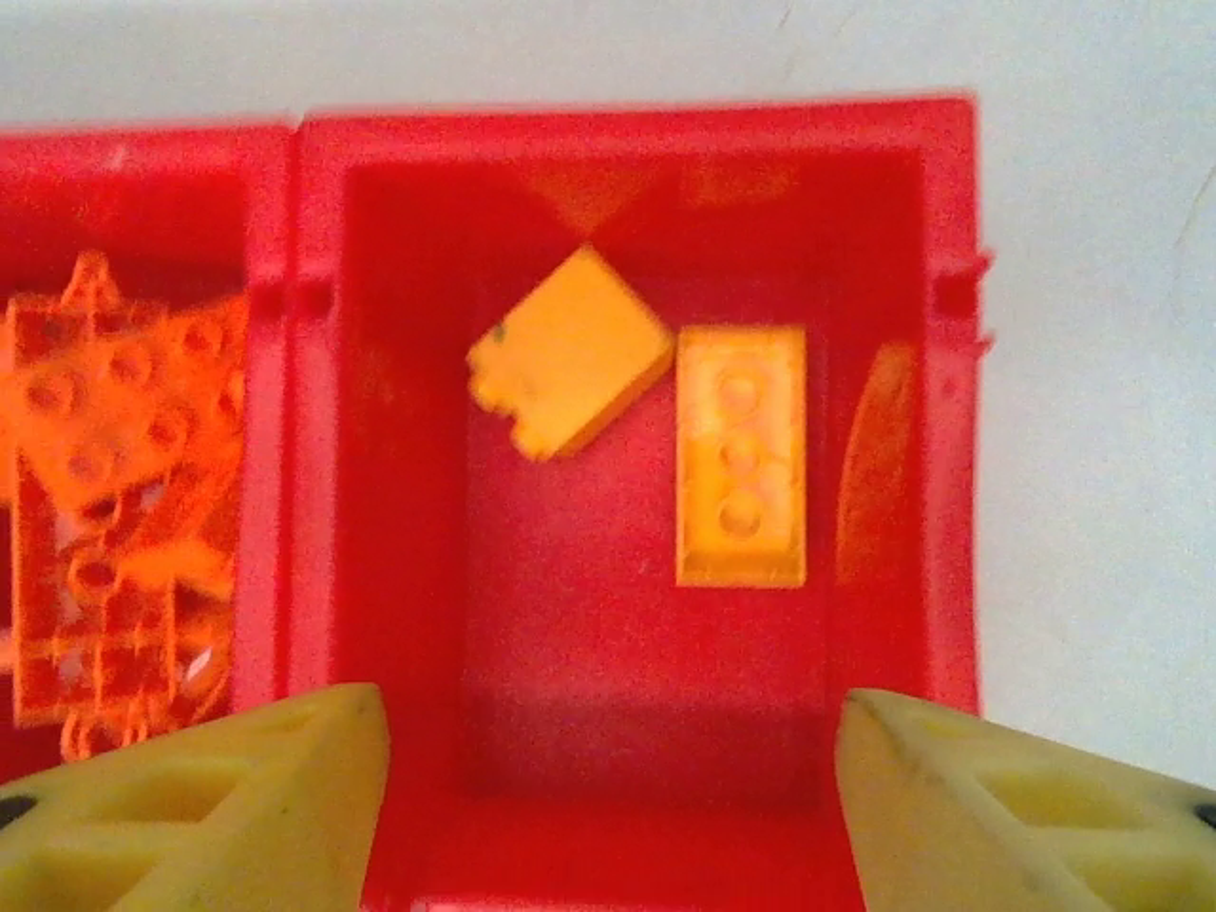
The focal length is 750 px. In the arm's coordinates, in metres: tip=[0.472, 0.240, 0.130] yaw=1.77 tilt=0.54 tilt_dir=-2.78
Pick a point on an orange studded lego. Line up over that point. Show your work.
Orange studded lego: pixel (120, 390)
Where the gripper would land: (649, 606)
Offset right in the image ≈ -0.115 m
Offset up in the image ≈ 0.052 m
Image right, in the arm's axes = (cos(yaw), sin(yaw)) = (cos(1.77), sin(1.77)) = (-0.198, 0.980)
Image up, in the arm's axes = (-sin(yaw), cos(yaw)) = (-0.980, -0.198)
Move = offset right · image right + offset up · image up = -0.115 · (-0.198, 0.980) + 0.052 · (-0.980, -0.198) = (-0.028, -0.123) m
Goal = tip + move = (0.472, 0.240) + (-0.028, -0.123) = (0.444, 0.117) m
Distance to move = √((-0.028)² + (-0.123)²) = 0.126 m
Lined up already (within 0.02 m)? 0.126 ≥ 0.02, so no
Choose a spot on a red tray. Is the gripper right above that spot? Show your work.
Red tray: pixel (614, 732)
Where the gripper would land: (649, 606)
Offset right in the image ≈ -0.009 m
Offset up in the image ≈ -0.034 m
Image right, in the arm's axes = (cos(yaw), sin(yaw)) = (cos(1.77), sin(1.77)) = (-0.198, 0.980)
Image up, in the arm's axes = (-sin(yaw), cos(yaw)) = (-0.980, -0.198)
Move = offset right · image right + offset up · image up = -0.009 · (-0.198, 0.980) + (-0.034) · (-0.980, -0.198) = (0.035, -0.002) m
Goal = tip + move = (0.472, 0.240) + (0.035, -0.002) = (0.507, 0.238) m
Distance to move = √(0.035² + (-0.002)²) = 0.035 m
Lined up (within 0.02 m)? 0.035 ≥ 0.02, so no
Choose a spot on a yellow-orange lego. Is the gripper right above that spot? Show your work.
Yellow-orange lego: pixel (741, 375)
Where the gripper would land: (649, 606)
Offset right in the image ≈ 0.023 m
Offset up in the image ≈ 0.060 m
Image right, in the arm's axes = (cos(yaw), sin(yaw)) = (cos(1.77), sin(1.77)) = (-0.198, 0.980)
Image up, in the arm's axes = (-sin(yaw), cos(yaw)) = (-0.980, -0.198)
Move = offset right · image right + offset up · image up = 0.023 · (-0.198, 0.980) + 0.060 · (-0.980, -0.198) = (-0.063, 0.011) m
Goal = tip + move = (0.472, 0.240) + (-0.063, 0.011) = (0.409, 0.251) m
Distance to move = √((-0.063)² + 0.011²) = 0.064 m
Lined up (within 0.02 m)? 0.064 ≥ 0.02, so no
